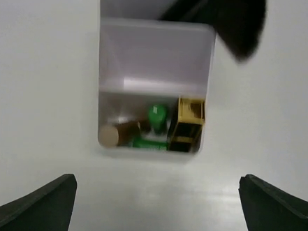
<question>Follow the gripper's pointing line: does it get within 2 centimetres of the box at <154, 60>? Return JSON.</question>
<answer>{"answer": false}</answer>
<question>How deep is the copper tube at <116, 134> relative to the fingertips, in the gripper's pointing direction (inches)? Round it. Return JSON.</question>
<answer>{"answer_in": 3}</answer>
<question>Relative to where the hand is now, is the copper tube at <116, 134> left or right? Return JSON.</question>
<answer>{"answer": "left"}</answer>
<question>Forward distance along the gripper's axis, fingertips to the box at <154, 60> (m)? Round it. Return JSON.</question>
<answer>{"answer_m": 0.16}</answer>
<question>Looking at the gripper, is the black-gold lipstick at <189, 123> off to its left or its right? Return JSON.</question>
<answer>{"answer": "right"}</answer>
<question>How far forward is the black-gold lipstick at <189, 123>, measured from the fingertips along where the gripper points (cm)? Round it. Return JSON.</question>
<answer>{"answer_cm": 8}</answer>
